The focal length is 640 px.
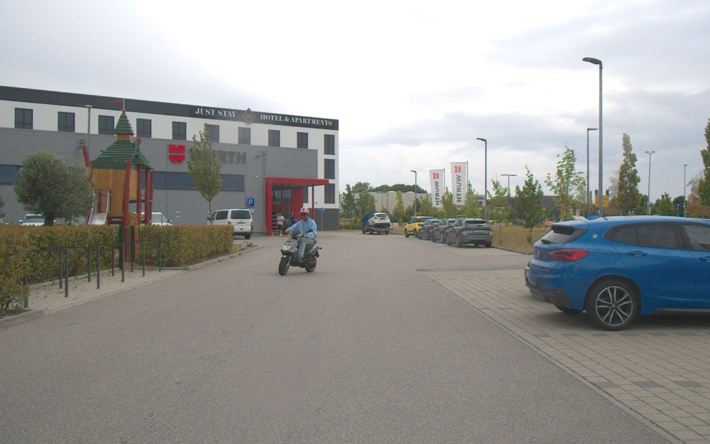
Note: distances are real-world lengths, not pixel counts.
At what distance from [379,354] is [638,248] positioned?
4291 millimetres

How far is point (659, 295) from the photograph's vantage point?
8800 millimetres

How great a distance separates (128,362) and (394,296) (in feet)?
21.3

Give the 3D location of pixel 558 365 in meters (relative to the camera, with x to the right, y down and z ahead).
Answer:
(2.12, 1.43, 6.64)

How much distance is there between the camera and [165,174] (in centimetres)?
4616

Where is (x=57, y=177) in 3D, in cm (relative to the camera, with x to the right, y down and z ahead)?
(-725, -102, 1564)

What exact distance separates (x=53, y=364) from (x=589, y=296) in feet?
22.4

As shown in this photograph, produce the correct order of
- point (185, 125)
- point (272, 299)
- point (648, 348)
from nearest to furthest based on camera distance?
point (648, 348), point (272, 299), point (185, 125)

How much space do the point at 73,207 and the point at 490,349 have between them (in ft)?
40.2

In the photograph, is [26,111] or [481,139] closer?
[481,139]

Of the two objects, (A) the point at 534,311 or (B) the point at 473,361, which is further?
(A) the point at 534,311

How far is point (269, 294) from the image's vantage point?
1216cm

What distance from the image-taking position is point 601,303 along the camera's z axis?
28.6 ft

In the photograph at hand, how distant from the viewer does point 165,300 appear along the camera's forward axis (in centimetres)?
1120

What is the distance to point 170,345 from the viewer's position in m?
7.27

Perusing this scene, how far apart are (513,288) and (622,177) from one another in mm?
37457

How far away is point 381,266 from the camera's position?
19737 millimetres

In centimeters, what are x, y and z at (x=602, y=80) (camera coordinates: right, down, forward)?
(757, -413, 1940)

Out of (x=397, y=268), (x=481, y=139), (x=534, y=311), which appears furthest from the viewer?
(x=481, y=139)

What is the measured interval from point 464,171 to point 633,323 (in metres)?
53.0

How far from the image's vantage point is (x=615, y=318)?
8.79 m

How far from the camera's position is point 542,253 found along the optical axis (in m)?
9.52
